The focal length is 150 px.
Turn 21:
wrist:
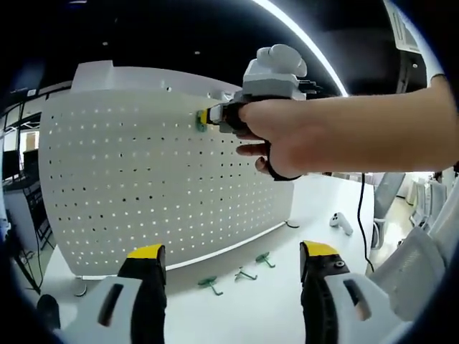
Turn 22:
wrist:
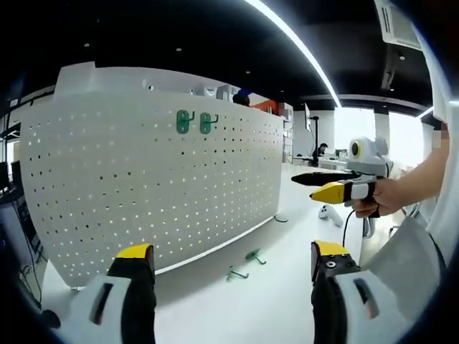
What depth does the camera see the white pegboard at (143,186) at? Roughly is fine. 9 inches
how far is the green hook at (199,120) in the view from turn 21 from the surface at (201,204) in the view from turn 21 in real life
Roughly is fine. 7 inches
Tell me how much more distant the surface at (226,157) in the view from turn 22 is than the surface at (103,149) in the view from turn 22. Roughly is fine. 7 inches
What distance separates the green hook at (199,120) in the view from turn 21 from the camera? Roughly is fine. 11 inches
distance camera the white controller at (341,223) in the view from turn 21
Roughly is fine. 18 inches
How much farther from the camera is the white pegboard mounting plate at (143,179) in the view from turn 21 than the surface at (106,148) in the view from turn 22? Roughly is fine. 2 inches
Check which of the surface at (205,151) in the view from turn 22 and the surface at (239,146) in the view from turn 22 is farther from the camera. The surface at (239,146) in the view from turn 22
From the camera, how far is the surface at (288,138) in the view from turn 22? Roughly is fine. 171 inches
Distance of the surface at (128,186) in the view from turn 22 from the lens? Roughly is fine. 8 inches
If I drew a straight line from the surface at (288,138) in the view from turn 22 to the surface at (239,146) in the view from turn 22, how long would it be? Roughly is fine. 175 inches
